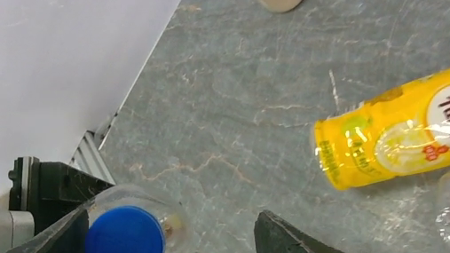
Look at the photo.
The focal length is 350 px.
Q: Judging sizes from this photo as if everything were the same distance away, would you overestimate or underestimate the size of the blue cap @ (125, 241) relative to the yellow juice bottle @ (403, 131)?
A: Overestimate
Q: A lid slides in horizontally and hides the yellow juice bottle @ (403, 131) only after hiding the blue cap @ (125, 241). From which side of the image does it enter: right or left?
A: Left
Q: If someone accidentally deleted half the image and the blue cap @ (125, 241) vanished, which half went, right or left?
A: Left
